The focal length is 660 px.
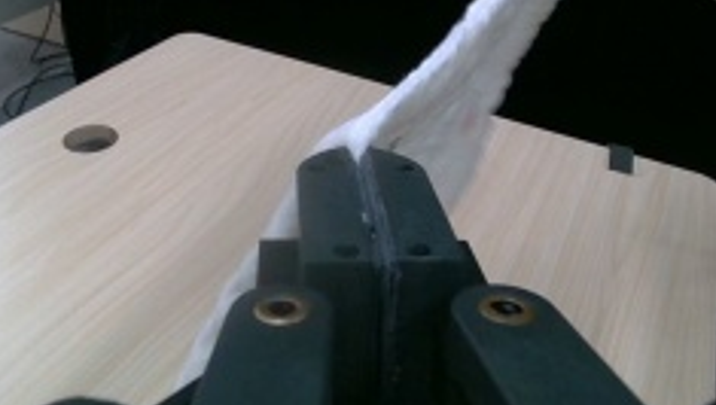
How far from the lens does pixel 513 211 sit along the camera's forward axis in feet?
1.804

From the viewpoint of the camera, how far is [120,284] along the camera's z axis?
441 mm

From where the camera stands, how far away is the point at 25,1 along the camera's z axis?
5.877 feet

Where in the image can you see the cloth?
(501, 50)

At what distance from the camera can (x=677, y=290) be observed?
0.495 meters

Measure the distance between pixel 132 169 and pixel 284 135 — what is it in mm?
144

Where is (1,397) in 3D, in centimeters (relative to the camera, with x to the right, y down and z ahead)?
(-20.3, 11.1, 36.3)

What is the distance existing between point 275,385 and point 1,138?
0.597 meters

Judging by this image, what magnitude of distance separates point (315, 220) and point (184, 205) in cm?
45.0

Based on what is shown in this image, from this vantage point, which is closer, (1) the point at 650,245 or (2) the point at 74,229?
(2) the point at 74,229

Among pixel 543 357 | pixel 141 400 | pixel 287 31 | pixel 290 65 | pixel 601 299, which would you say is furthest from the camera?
pixel 287 31

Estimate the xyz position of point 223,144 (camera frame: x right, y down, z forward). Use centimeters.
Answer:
(-12.3, -5.3, 59.0)

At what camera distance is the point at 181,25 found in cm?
138.5

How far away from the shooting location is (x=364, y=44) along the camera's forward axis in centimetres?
126.7

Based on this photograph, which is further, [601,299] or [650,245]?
[650,245]

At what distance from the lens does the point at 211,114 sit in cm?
62.9

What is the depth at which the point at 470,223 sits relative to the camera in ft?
1.745

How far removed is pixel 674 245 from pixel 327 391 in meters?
0.532
